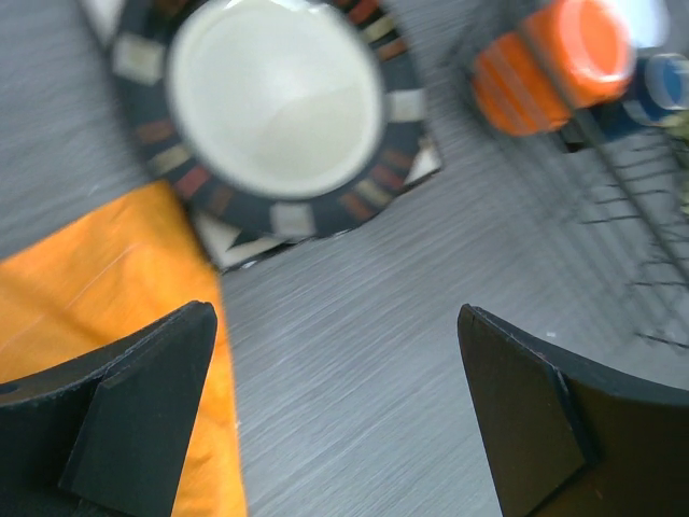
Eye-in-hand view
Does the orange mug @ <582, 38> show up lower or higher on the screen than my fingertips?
higher

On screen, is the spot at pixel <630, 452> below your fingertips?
yes

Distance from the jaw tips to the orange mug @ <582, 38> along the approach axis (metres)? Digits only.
0.237

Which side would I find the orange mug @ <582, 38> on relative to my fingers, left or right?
right

